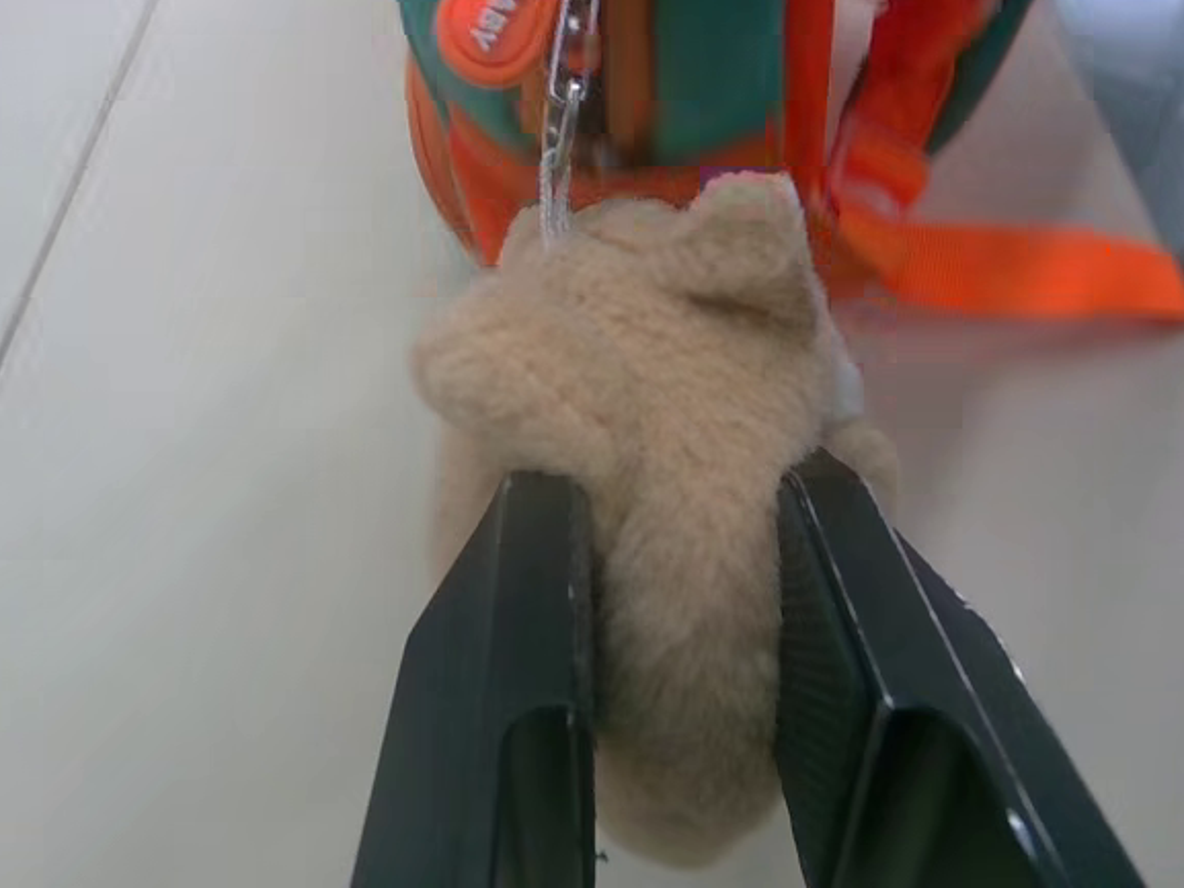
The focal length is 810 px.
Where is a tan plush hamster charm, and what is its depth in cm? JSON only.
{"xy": [651, 398], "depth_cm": 8.4}
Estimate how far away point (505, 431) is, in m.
0.081
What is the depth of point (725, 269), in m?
0.086
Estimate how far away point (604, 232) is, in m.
0.097
